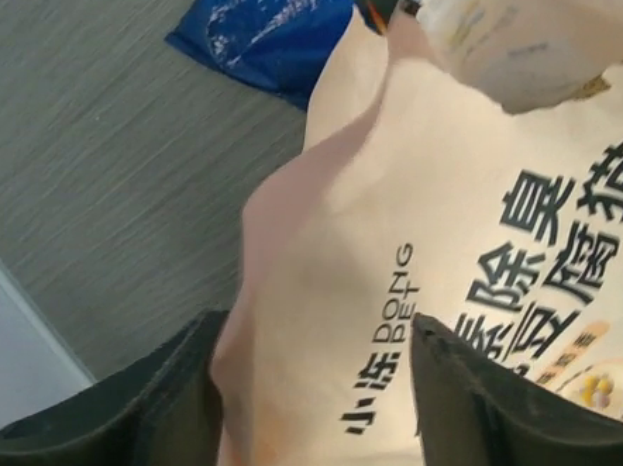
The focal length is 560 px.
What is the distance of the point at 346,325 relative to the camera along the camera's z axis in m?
0.163

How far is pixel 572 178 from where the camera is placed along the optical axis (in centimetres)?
17.6

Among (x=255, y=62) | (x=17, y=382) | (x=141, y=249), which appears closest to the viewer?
(x=255, y=62)

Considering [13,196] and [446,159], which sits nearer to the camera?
[446,159]

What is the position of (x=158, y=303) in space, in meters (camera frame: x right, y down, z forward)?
(-0.111, 0.051, 0.405)

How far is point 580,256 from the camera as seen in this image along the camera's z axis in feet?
0.615

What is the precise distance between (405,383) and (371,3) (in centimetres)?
21.0

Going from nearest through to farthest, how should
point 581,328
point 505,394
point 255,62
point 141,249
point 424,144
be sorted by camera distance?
point 505,394, point 424,144, point 581,328, point 255,62, point 141,249

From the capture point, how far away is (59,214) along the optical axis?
0.403 m

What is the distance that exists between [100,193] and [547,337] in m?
0.308

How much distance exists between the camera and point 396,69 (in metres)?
0.141

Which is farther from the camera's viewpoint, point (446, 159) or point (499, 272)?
point (499, 272)

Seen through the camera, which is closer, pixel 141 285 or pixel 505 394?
pixel 505 394

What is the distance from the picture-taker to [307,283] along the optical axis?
152 mm

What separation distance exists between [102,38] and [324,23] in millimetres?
152

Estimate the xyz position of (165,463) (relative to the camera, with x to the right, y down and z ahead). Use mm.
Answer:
(-21, 34, 80)

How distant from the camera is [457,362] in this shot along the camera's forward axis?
0.327 feet

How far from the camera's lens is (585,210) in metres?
0.182

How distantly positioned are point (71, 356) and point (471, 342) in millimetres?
354

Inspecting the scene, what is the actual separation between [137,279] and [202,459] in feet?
1.047

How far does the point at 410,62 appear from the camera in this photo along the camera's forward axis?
5.59 inches

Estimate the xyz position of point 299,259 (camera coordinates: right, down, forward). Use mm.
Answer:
(-3, 7, 148)

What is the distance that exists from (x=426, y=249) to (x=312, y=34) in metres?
0.182
